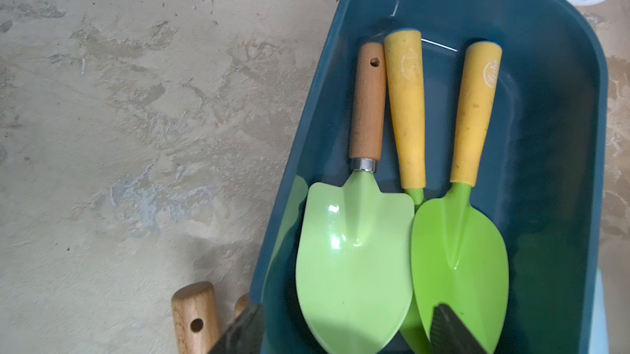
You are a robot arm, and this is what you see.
[request] Tapping the yellow handle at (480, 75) on its right edge sends it which way, toward the centre or away from the centre of the image?
[reply] toward the centre
[request] Relative to the dark blue bin at (537, 191), is steering to the left a move toward or away from it?
[reply] away from
[request] Would turning the camera left swing it toward or away from the yellow handle?
[reply] away from
